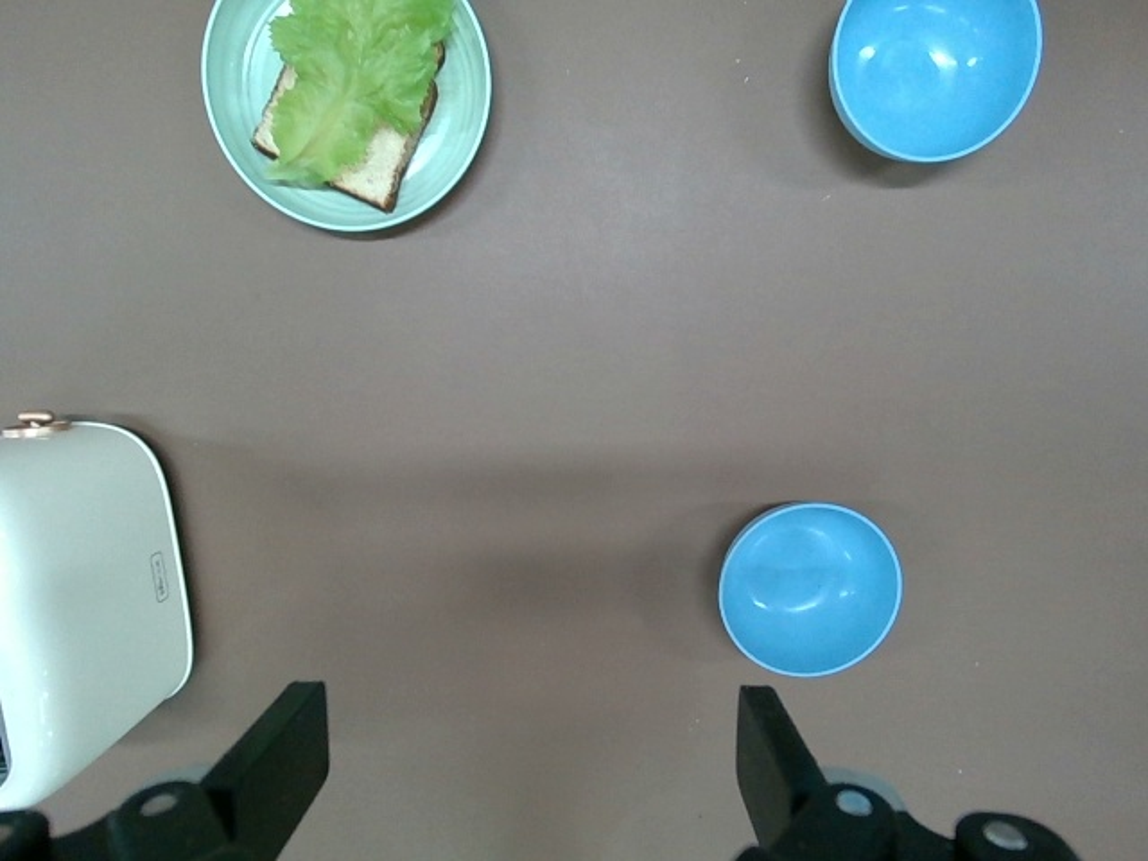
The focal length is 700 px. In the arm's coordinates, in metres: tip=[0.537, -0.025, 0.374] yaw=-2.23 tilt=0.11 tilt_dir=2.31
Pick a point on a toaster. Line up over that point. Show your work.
Toaster: at (94, 592)
Where the gripper would land: (575, 422)
Error right in the picture: about -0.312 m
Error up in the picture: about -0.087 m
Picture right, in the arm's axes = (cos(yaw), sin(yaw)) = (cos(-2.23), sin(-2.23)) = (-0.612, -0.790)
Picture up, in the arm's axes = (-sin(yaw), cos(yaw)) = (0.790, -0.612)
Move = error right * picture right + error up * picture up = -0.312 * (-0.612, -0.790) + (-0.087) * (0.790, -0.612) = (0.122, 0.300) m
New position = tip + move = (0.537, -0.025) + (0.122, 0.300) = (0.659, 0.275) m
Length of the move = sqrt(0.122^2 + 0.300^2) = 0.324 m
Lined up to begin with (within 0.02 m)? 0.324 >= 0.02, so no
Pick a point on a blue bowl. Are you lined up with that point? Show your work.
Blue bowl: at (811, 574)
Where the gripper would land: (575, 422)
Error right in the picture: about 0.185 m
Error up in the picture: about -0.125 m
Picture right, in the arm's axes = (cos(yaw), sin(yaw)) = (cos(-2.23), sin(-2.23)) = (-0.612, -0.790)
Picture up, in the arm's axes = (-sin(yaw), cos(yaw)) = (0.790, -0.612)
Move = error right * picture right + error up * picture up = 0.185 * (-0.612, -0.790) + (-0.125) * (0.790, -0.612) = (-0.212, -0.070) m
New position = tip + move = (0.537, -0.025) + (-0.212, -0.070) = (0.325, -0.095) m
Length of the move = sqrt((-0.212)^2 + (-0.070)^2) = 0.223 m
Lined up (within 0.02 m)? 0.223 >= 0.02, so no
